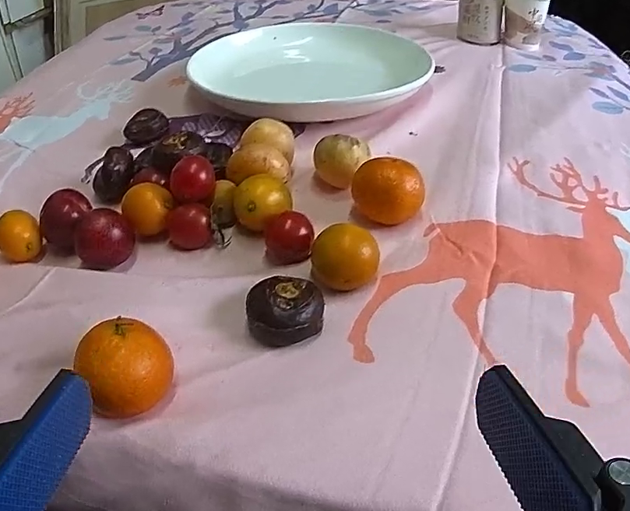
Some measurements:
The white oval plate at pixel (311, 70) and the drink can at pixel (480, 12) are 27.5cm apart.
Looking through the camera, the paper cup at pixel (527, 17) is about 55.3cm away.
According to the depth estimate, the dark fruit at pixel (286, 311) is 23.2cm from the camera.
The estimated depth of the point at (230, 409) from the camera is 20.2cm.
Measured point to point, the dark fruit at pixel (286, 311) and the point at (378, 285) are 6.2cm apart.
